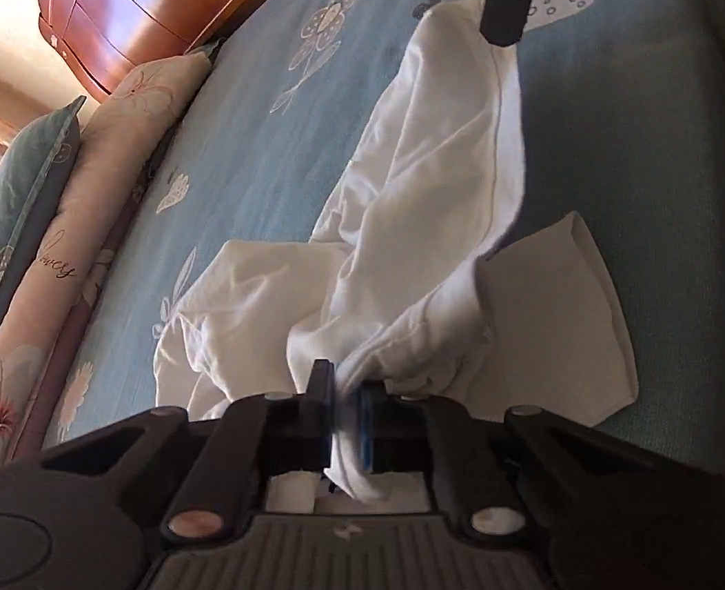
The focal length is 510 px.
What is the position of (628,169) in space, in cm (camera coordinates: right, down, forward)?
(11.4, -5.1, 19.2)

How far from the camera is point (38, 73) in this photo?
1792mm

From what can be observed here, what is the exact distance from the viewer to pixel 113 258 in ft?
3.218

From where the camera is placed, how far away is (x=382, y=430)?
102mm

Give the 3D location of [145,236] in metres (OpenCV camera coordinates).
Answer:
(-0.370, -0.095, 0.814)

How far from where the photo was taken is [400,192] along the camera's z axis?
178mm

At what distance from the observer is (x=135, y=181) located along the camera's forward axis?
3.246 ft

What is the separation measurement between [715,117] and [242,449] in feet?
0.685

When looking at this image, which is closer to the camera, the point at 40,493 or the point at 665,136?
the point at 40,493

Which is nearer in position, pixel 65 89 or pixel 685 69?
pixel 685 69

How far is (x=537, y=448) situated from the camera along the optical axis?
0.082 metres

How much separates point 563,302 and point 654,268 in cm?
3.9

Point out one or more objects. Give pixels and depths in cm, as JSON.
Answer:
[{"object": "blue flowered bed sheet", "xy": [629, 116], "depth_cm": 19.9}, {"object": "crumpled white garment", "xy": [422, 212], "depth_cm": 17.4}]

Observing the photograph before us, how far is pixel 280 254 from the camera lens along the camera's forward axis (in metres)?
0.231

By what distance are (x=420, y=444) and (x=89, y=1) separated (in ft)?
5.239

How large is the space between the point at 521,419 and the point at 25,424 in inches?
41.01

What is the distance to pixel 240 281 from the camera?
0.754ft

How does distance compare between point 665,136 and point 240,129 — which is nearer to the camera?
point 665,136
